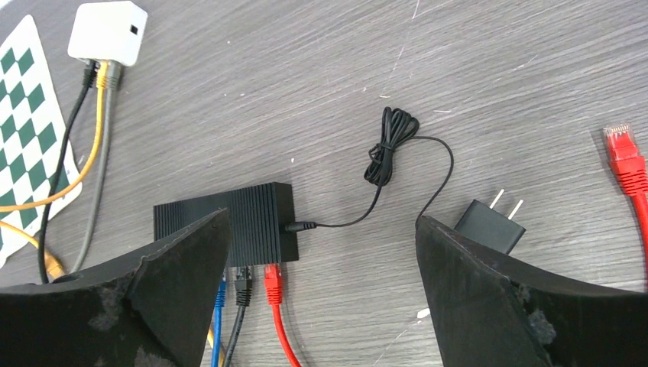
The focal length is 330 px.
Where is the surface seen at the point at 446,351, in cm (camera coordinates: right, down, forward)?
(4.0, 5.6, 11.0)

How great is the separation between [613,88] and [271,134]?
0.838 ft

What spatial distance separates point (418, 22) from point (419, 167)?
0.119 meters

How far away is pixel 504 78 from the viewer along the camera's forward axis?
0.236 metres

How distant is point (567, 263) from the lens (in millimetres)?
208

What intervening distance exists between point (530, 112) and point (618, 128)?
50 mm

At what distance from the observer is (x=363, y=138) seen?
0.273m

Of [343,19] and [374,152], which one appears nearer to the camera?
[374,152]

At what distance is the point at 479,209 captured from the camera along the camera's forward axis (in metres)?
0.209

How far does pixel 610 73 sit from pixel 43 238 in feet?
1.901

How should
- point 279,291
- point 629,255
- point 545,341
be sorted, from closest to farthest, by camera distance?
point 545,341 → point 629,255 → point 279,291

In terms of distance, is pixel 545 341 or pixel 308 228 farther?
pixel 308 228

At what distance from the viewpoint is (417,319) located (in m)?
0.240

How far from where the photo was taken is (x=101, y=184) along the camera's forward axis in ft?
1.291

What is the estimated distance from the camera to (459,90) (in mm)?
247

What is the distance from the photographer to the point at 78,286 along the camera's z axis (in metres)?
0.069

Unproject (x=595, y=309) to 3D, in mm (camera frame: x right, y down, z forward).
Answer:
(41, 19, 49)

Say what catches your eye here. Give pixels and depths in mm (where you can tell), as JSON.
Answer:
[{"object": "black plug", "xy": [243, 277], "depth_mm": 282}, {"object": "red moulded plug", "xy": [273, 277], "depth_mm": 272}, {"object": "thin black power lead", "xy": [336, 225], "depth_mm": 251}, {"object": "blue plug", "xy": [220, 294]}, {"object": "white square plastic box", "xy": [107, 30], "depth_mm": 394}]
